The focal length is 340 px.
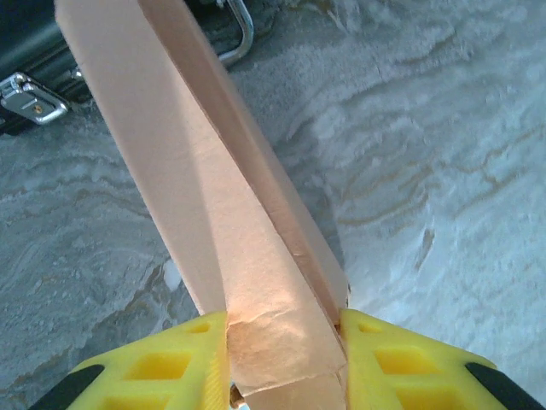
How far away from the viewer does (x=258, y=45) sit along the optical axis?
225 millimetres

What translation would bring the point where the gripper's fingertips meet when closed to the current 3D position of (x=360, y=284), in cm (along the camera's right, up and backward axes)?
(4.6, -0.9, -9.6)

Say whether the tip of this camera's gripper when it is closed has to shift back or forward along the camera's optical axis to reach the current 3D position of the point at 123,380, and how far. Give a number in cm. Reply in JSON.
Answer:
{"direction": "back", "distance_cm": 3.3}

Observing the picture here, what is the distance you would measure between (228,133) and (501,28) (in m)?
0.197

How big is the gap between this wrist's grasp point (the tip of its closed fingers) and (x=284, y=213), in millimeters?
33

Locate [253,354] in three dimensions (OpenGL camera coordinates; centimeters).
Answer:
(-0.6, -4.0, -8.9)

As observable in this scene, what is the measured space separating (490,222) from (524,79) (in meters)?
0.086

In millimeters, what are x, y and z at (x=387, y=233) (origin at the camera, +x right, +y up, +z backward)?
(63, -16, -191)

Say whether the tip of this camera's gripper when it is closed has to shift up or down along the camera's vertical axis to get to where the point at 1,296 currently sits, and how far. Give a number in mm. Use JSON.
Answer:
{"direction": "down", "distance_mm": 29}

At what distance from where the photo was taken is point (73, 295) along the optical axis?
0.222m

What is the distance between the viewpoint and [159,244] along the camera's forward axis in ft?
0.710

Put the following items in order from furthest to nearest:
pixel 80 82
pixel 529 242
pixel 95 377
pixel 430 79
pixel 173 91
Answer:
pixel 80 82 → pixel 430 79 → pixel 529 242 → pixel 173 91 → pixel 95 377

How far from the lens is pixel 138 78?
0.096 metres

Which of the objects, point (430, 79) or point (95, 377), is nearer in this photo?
point (95, 377)

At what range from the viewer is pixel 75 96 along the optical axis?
0.233m

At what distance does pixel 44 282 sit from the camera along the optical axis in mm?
228

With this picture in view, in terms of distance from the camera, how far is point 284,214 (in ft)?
0.311

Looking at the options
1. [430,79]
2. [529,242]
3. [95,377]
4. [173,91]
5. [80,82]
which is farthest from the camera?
[80,82]

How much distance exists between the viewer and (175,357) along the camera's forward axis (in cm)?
7.0

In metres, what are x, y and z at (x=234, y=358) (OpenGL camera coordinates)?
(-0.012, -0.041, -0.090)

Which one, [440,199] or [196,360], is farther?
[440,199]

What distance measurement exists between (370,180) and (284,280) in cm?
12.5

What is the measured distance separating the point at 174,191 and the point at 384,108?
153 mm

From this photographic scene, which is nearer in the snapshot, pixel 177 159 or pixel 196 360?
pixel 196 360

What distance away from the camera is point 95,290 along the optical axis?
0.720 ft

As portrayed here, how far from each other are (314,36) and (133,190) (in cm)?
15.8

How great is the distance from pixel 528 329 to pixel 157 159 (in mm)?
195
